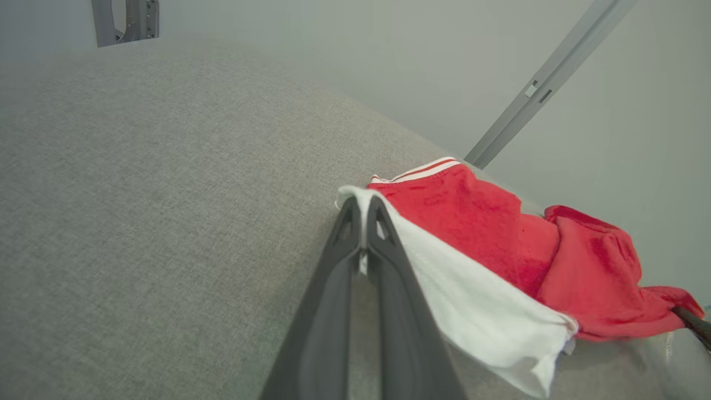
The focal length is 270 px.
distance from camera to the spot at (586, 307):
23.6 cm
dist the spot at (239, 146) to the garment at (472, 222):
21.5 cm
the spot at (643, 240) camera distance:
79.1 cm
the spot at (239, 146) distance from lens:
23.4 cm
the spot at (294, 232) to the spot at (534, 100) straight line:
71.6 cm
